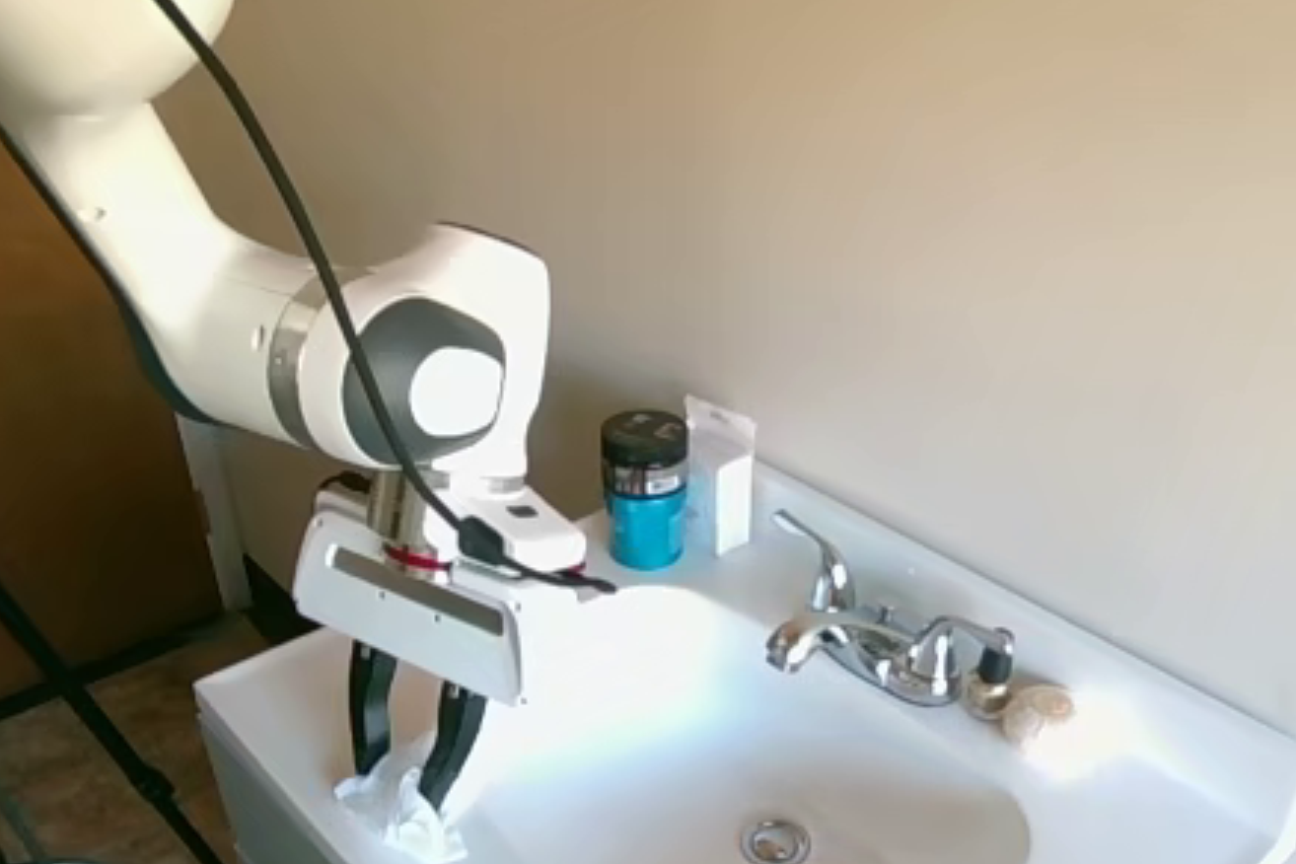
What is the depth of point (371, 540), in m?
0.704
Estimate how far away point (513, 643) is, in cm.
65.7
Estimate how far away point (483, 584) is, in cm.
65.1
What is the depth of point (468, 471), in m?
0.650
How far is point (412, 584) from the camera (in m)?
0.695
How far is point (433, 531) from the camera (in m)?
0.650
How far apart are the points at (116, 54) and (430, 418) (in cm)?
21.4
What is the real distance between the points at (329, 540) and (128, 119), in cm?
27.6
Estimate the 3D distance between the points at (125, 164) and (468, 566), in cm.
25.4
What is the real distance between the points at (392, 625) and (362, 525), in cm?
6.4
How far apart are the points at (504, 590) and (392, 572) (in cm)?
9.8
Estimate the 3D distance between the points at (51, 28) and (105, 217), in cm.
15.8
